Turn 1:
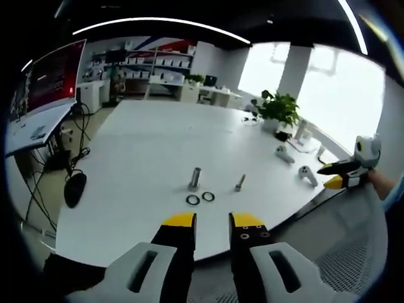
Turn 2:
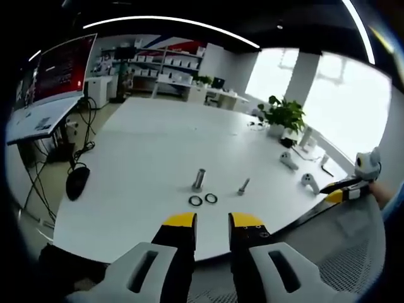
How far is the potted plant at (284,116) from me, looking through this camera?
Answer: Around 0.894 m
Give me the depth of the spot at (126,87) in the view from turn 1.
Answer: Around 4.129 m
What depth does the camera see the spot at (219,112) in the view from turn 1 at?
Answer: Around 1.129 m
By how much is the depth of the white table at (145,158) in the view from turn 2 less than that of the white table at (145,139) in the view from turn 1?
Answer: 0.106 m
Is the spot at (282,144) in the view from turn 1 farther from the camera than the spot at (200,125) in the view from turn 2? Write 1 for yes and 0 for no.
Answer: 1
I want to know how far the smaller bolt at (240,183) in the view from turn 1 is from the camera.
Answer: Around 0.386 m
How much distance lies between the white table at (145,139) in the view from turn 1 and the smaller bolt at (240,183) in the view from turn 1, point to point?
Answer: Around 0.409 m
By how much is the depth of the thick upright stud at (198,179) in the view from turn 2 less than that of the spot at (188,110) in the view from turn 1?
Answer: 0.639 m
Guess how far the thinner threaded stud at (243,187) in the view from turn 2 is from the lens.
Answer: Around 0.376 m
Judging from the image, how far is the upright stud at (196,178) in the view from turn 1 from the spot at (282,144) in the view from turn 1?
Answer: Around 0.786 m
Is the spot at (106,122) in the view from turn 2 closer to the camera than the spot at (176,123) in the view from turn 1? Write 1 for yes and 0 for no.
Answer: 1
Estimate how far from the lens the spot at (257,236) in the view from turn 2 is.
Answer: Around 0.070 m
